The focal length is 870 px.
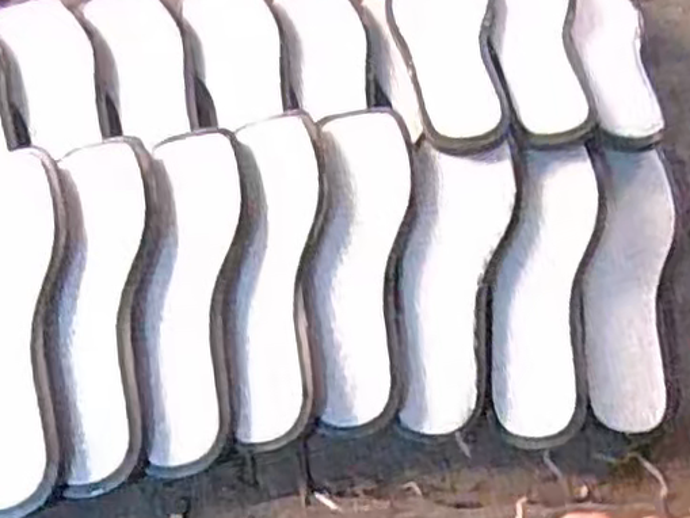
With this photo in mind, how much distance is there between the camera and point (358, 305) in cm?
60.7

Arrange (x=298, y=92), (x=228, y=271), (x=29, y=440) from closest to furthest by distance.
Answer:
(x=29, y=440), (x=228, y=271), (x=298, y=92)

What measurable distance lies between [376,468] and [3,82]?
0.432 metres

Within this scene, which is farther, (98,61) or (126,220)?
(98,61)

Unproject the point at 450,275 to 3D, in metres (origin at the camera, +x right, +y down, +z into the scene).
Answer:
(0.076, 0.012, 0.623)

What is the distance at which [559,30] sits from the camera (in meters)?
0.743

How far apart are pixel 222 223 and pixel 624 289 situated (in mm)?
299

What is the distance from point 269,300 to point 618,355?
0.252 meters

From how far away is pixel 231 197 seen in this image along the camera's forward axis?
0.633 metres

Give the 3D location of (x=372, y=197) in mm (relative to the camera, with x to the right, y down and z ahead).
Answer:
(20, -46, 649)

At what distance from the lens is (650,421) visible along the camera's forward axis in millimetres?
591

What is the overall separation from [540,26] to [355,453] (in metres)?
0.409

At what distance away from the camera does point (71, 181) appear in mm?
633

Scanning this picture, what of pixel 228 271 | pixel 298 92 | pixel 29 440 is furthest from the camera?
pixel 298 92

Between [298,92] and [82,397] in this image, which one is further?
[298,92]

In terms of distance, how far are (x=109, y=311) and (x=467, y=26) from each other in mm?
382

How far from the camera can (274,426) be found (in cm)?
56.9

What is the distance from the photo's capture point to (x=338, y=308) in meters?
0.607

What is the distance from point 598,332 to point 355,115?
0.250m

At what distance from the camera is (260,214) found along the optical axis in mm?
637

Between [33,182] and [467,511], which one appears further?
[33,182]

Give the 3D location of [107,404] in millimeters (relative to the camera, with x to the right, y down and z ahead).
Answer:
(-154, 94, 564)

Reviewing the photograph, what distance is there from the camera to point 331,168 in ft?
2.178
